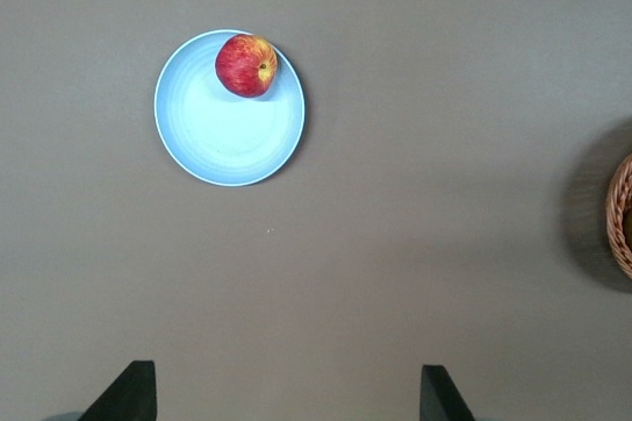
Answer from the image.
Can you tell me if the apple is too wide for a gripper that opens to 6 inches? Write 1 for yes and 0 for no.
0
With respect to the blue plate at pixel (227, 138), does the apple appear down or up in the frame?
Up
